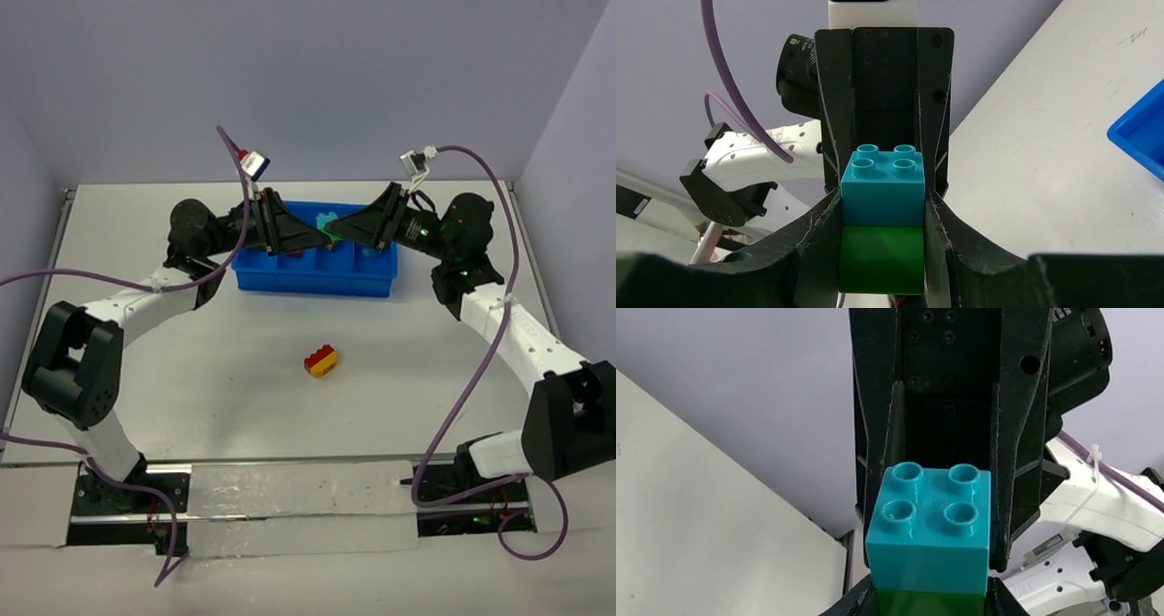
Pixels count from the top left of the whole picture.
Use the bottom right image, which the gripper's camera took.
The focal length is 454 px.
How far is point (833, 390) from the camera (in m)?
0.64
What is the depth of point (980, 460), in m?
0.20
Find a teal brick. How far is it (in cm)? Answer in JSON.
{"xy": [931, 528], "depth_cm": 11.9}
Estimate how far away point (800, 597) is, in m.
0.61
